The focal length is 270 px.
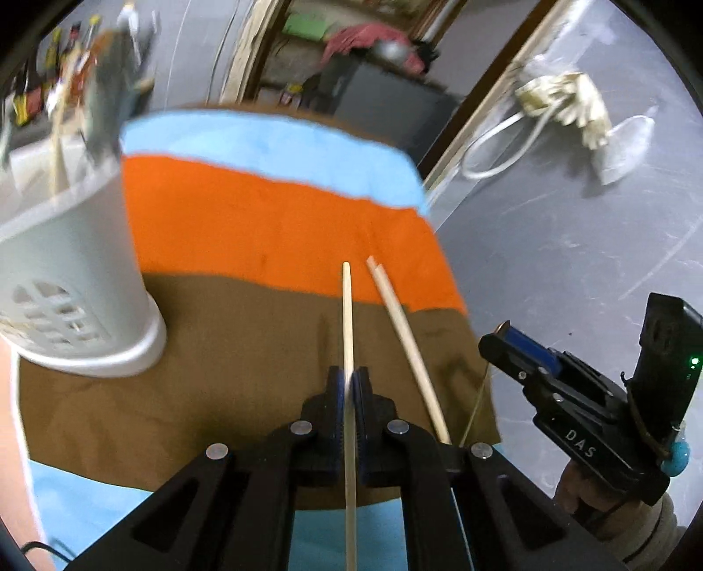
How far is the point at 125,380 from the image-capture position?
0.404 feet

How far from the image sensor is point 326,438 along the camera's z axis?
0.244 ft

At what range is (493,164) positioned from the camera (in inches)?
28.52

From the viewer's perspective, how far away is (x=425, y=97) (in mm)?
843

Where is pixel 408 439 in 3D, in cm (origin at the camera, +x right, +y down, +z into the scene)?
(1.8, 3.9, 7.0)

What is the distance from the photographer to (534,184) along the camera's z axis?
58.6 centimetres

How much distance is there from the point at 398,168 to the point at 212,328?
1.197 ft

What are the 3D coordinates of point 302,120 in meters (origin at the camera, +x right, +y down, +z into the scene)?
(-0.071, -0.293, 0.350)

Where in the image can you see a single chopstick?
(346, 316)

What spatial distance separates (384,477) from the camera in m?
0.063

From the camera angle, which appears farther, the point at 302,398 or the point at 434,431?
the point at 434,431

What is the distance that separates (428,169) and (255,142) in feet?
2.469

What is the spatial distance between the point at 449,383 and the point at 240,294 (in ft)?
0.624

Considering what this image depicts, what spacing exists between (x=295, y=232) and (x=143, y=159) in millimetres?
202

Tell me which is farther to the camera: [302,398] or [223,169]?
[223,169]

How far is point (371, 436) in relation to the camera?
75 millimetres

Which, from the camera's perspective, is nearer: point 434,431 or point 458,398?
point 434,431

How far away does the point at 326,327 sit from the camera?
0.672 ft
